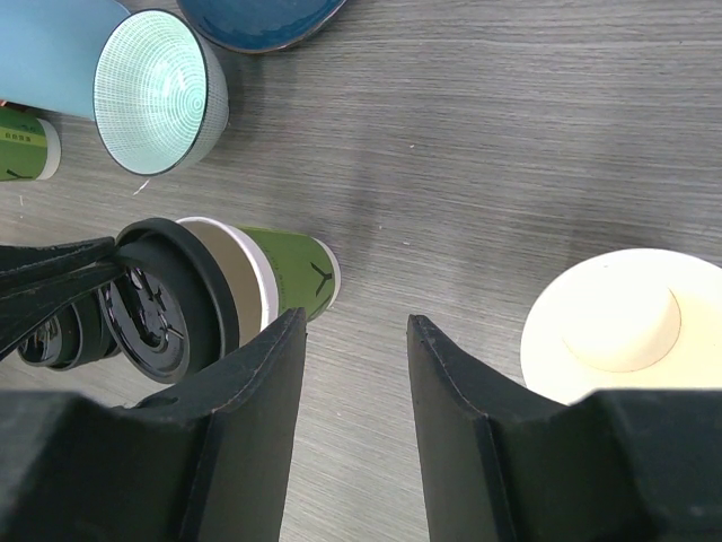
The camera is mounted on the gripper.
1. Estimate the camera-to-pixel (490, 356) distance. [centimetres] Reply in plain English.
28.5 cm or so.
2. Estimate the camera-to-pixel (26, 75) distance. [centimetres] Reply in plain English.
31.8 cm or so.
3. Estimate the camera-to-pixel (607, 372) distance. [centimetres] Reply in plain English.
25.3 cm or so.
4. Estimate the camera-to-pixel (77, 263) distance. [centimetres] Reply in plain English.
17.9 cm or so.
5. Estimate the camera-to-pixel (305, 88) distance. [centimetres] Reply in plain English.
32.0 cm or so.
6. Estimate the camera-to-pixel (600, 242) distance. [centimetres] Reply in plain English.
25.2 cm or so.
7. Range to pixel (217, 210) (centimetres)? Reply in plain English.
Pixel (217, 210) sits about 36.5 cm away.
